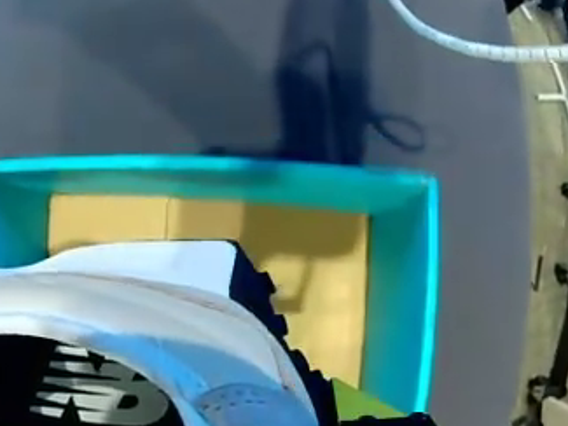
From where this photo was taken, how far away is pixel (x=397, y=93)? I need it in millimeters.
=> roughly 410 mm
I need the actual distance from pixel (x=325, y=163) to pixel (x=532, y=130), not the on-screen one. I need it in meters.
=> roughly 1.398 m
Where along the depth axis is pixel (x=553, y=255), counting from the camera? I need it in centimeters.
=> roughly 126.3 cm
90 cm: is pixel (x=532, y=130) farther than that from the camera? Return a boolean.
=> true
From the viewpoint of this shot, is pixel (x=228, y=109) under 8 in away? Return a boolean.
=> false
